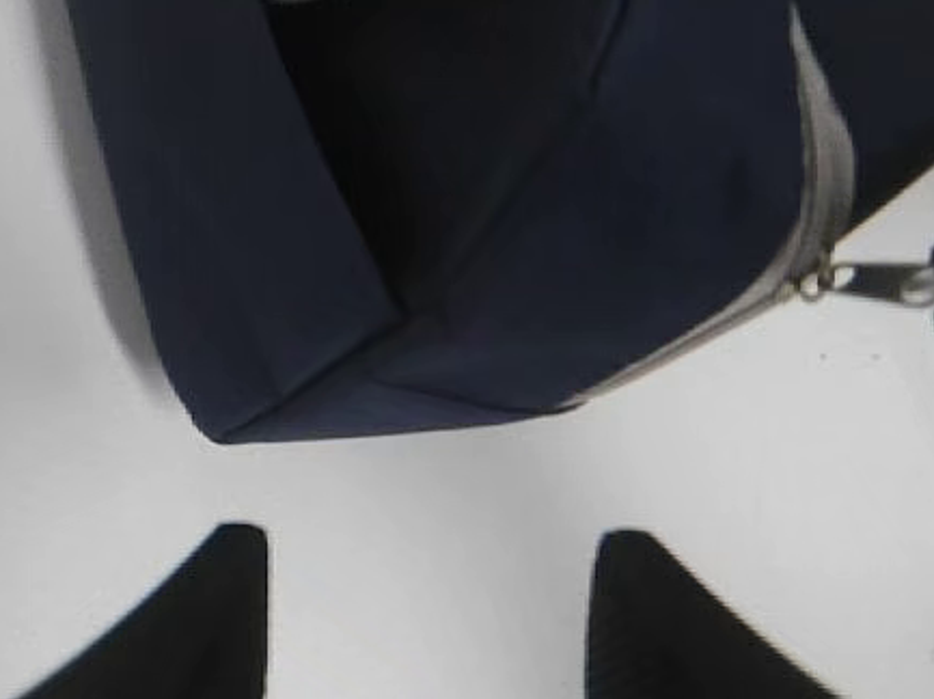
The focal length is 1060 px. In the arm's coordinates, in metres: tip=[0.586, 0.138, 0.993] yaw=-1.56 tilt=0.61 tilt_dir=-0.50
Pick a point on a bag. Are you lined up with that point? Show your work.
Bag: pixel (557, 119)
Where the gripper would land if lowered straight down: (187, 559)
Offset right in the image ≈ 0.037 m
Offset up in the image ≈ 0.082 m
Image right, in the arm's axes = (cos(yaw), sin(yaw)) = (cos(-1.56), sin(-1.56)) = (0.011, -1.000)
Image up, in the arm's axes = (-sin(yaw), cos(yaw)) = (1.000, 0.011)
Move = offset right · image right + offset up · image up = 0.037 · (0.011, -1.000) + 0.082 · (1.000, 0.011) = (0.082, -0.036) m
Goal = tip + move = (0.586, 0.138) + (0.082, -0.036) = (0.668, 0.102) m
Length of the move = √(0.082² + (-0.036)²) = 0.090 m
Lined up (within 0.02 m)? 0.090 ≥ 0.02, so no
